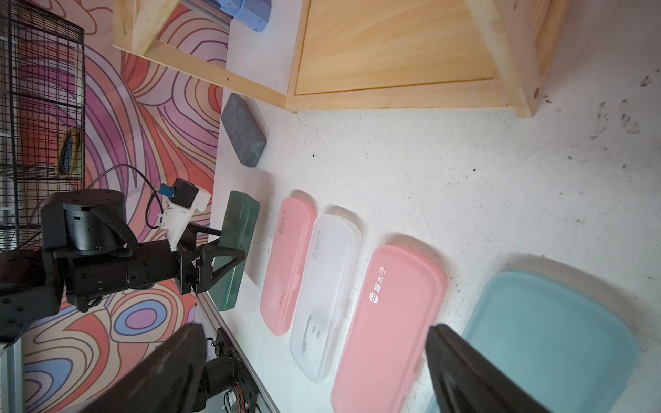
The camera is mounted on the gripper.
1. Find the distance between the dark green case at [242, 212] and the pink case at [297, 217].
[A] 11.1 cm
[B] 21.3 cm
[A] 11.1 cm
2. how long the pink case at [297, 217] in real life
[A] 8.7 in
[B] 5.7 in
[A] 8.7 in
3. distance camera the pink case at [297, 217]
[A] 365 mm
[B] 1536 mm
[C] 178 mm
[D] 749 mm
[A] 365 mm
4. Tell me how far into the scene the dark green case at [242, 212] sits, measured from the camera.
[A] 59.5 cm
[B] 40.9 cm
[B] 40.9 cm
